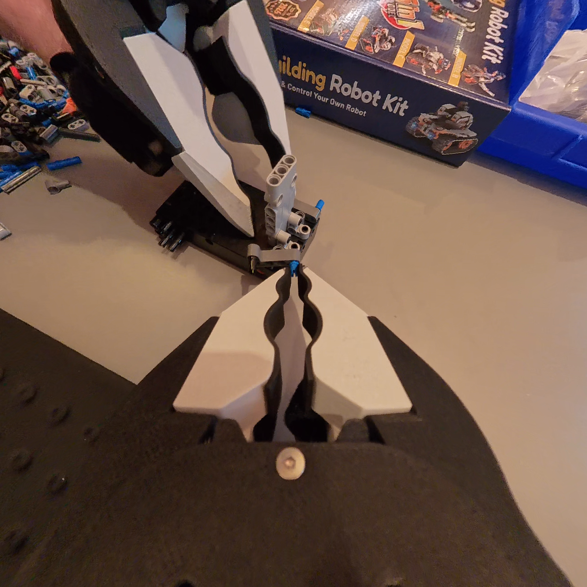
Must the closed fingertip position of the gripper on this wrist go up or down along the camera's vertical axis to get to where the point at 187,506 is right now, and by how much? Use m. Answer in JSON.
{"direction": "down", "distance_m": 0.053}

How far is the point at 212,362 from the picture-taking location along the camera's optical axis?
7.5cm

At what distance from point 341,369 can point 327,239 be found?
15.1 cm

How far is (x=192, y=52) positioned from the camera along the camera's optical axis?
14.0 cm

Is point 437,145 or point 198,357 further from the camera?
point 437,145

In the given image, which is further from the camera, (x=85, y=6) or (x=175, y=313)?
(x=175, y=313)

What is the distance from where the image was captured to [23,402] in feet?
0.432

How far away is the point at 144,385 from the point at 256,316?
0.041 meters

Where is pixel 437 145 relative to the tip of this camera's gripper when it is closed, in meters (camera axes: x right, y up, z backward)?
(0.138, 0.127, -0.084)

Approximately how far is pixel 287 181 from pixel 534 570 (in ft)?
0.477

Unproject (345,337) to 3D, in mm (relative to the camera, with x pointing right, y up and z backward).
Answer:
(18, -15, -86)

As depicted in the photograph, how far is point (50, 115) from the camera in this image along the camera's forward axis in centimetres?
22.2

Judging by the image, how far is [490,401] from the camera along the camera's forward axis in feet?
0.564

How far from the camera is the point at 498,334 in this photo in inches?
7.48

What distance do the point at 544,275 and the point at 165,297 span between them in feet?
1.021

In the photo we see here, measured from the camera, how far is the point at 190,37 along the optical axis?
0.133 metres

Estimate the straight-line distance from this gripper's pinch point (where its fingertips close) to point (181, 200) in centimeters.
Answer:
10.5

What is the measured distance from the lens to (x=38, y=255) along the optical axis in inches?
7.11

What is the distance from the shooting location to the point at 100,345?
163 mm

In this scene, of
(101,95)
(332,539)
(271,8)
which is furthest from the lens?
(271,8)

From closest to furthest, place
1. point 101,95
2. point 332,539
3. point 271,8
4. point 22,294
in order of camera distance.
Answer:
1. point 332,539
2. point 101,95
3. point 22,294
4. point 271,8

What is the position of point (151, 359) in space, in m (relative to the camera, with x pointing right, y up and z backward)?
(-0.094, -0.044, -0.163)

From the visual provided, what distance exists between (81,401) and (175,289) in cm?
8.3

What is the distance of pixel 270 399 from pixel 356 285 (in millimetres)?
140

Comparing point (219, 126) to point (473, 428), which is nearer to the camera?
point (473, 428)

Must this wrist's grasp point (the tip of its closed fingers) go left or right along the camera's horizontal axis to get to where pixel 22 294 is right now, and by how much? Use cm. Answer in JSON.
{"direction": "left", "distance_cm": 18.8}

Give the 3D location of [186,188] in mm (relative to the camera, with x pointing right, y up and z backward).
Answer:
(-82, 80, -188)
